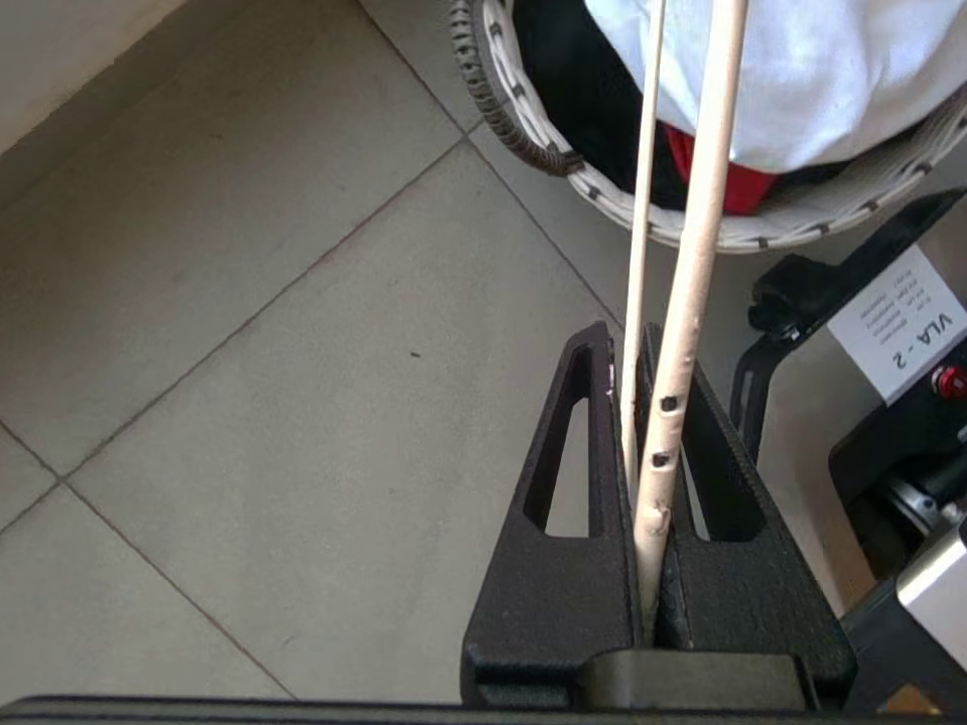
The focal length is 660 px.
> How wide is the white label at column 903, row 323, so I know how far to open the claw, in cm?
about 10 cm
